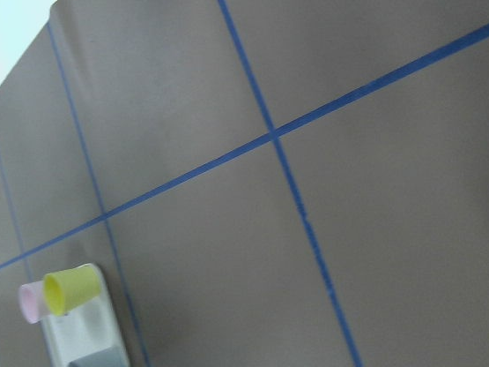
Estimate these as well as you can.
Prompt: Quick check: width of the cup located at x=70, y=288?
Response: About 0.067 meters.

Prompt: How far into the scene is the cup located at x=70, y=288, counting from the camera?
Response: About 0.699 meters.

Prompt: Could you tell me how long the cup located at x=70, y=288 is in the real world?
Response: About 0.101 meters.

